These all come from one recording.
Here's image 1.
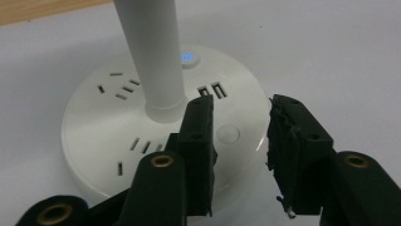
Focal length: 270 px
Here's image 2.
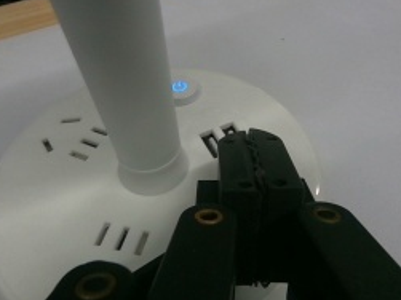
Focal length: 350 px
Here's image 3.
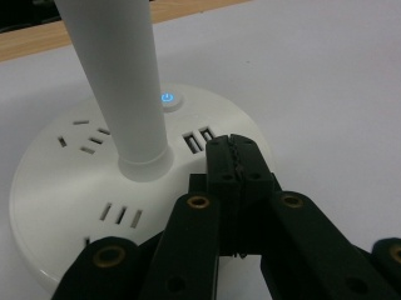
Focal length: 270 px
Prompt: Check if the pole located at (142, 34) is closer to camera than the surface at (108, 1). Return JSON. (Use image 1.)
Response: {"result": true}

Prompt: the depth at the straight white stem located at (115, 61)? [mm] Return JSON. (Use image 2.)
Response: {"result_mm": 77}

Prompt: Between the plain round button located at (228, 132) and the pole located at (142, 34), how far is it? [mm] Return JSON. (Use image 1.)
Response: {"result_mm": 67}

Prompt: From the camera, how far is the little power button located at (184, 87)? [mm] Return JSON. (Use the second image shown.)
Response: {"result_mm": 145}

